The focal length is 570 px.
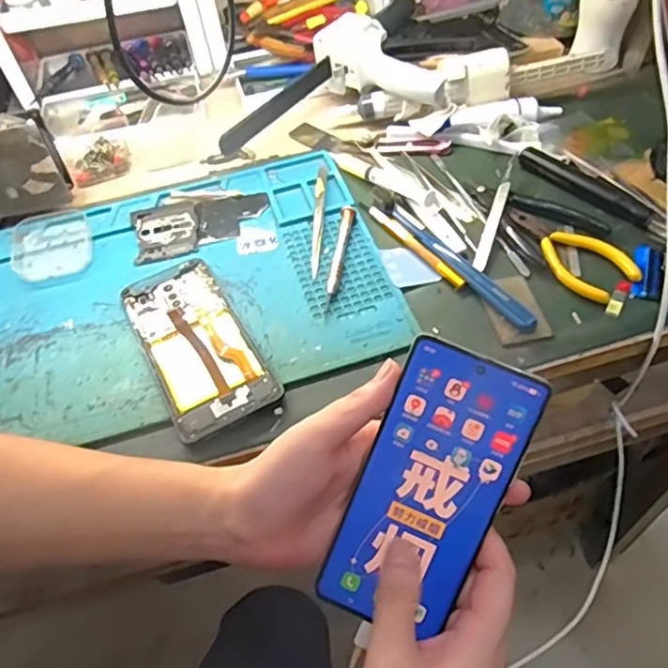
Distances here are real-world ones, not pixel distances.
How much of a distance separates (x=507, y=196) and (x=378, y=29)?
24.3cm

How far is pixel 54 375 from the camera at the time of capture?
16.19 inches

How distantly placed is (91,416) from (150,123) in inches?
13.52

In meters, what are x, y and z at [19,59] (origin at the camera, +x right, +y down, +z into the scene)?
(-0.359, -0.313, 0.649)

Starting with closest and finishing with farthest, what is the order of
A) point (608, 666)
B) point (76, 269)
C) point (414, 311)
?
point (414, 311) → point (76, 269) → point (608, 666)

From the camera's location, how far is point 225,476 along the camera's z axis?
0.31m

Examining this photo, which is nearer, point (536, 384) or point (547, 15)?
point (536, 384)

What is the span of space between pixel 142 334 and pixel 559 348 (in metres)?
0.30

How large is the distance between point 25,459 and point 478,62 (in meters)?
0.50

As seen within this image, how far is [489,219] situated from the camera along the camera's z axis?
46.3 centimetres

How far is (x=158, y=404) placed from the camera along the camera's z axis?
15.23 inches

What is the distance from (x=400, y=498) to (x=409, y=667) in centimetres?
8.0

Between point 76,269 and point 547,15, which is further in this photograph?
point 547,15

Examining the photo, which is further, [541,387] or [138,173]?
[138,173]

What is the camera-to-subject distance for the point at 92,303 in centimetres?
45.2

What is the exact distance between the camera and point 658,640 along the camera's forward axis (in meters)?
0.95

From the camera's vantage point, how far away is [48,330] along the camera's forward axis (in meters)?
0.44

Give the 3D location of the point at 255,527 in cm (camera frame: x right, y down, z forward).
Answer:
(-4.1, 10.1, 29.6)

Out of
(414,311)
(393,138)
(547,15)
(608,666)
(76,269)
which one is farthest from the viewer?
(608,666)

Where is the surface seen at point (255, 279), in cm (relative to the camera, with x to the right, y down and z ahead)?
(-6.3, -4.4, 45.7)

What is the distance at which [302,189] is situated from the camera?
1.693ft

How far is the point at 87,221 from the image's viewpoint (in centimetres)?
50.3

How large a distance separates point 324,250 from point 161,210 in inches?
6.21
